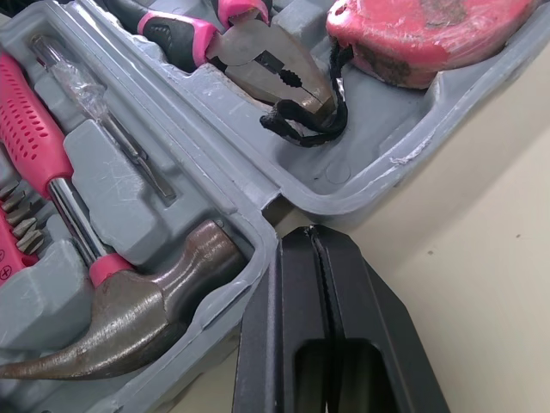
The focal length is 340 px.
Report the depth value at the point at 486,38. A rough figure will do. Don't use digits.
Ten centimetres.
How far back from the lens is the point at 244,243? A rough figure will do. Don't use digits.
Ten centimetres.
Which is closest to the camera between the point at 61,81 and the point at 80,281?
The point at 80,281.
